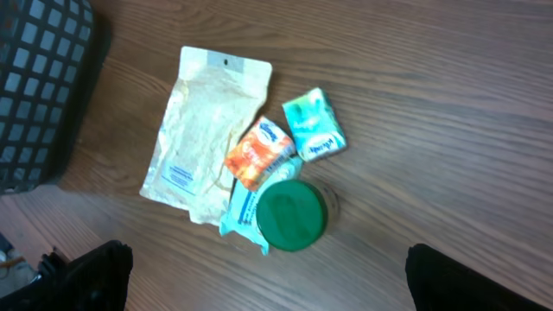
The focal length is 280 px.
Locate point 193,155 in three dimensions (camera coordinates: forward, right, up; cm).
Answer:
(37.1, -10.7, -0.2)

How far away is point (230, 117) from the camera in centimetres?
35.3

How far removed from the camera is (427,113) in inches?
11.76

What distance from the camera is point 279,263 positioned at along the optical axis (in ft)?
1.14

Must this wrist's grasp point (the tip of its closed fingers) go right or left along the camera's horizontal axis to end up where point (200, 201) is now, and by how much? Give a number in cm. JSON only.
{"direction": "left", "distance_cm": 9.4}

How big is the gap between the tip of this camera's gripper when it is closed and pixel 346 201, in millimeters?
244

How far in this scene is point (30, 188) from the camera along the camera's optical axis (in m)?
0.48

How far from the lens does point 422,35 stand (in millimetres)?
307

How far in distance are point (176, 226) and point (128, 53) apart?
1.015ft

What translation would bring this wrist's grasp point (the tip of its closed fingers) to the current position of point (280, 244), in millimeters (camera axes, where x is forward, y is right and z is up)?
(165, 6, -49)

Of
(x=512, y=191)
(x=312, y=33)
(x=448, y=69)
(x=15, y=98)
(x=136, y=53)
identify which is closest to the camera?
(x=512, y=191)

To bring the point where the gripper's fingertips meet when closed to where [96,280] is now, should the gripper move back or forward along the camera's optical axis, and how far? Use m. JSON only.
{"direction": "back", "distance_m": 0.017}

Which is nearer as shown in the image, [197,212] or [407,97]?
[407,97]

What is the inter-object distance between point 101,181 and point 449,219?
516 mm

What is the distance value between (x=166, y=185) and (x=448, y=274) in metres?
0.36

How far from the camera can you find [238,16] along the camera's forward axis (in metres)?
0.40

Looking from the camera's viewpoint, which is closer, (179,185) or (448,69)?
(448,69)

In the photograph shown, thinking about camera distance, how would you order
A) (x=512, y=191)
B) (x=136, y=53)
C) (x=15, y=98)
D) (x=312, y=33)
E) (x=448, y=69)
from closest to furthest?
(x=512, y=191) → (x=448, y=69) → (x=312, y=33) → (x=15, y=98) → (x=136, y=53)

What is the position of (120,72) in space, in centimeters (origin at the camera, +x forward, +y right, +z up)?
(48.6, -26.8, 14.2)

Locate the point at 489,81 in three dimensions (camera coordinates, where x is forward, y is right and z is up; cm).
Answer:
(28.0, 21.7, 7.3)

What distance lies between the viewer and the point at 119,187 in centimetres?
46.2

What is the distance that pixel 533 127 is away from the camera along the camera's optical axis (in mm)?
263

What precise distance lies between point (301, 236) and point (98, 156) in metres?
0.41

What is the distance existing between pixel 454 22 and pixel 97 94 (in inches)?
21.85

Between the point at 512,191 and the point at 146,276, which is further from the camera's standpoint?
the point at 146,276

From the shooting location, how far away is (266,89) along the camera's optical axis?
340mm

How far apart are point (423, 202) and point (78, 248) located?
0.55m
